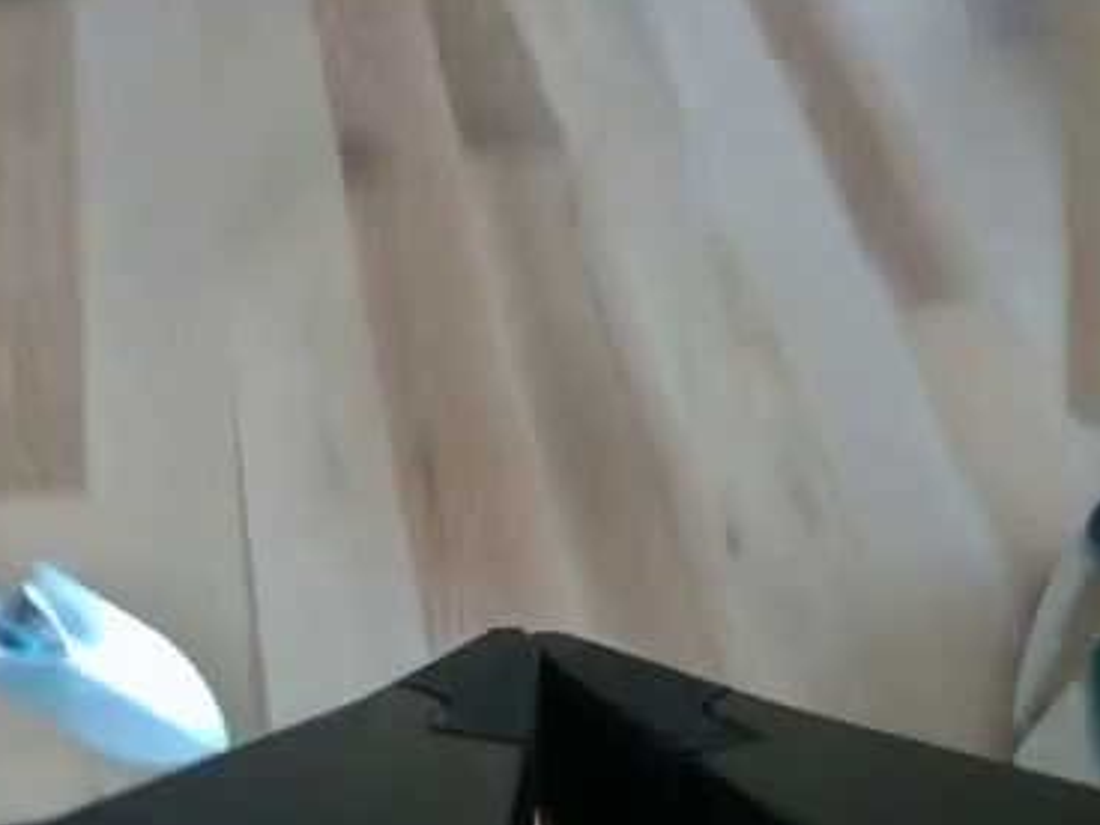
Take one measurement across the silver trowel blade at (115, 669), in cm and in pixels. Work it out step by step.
True size ~ 3.2 cm
Endpoints: (73, 737), (143, 626)
Size in the image = sqrt((143 - 73)**2 + (737 - 626)**2) = 131 px
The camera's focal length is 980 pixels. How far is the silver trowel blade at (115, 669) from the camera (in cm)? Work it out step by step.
Depth = focal length * true size / size in the image = 980 * 3.2 / 131 = 23.9 cm
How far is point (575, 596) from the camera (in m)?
0.272
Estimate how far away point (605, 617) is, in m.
0.269
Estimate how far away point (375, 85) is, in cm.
35.1
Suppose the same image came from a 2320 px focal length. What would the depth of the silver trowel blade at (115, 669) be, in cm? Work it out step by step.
Depth = focal length * true size / size in the image = 2320 * 3.2 / 131 = 56.7 cm
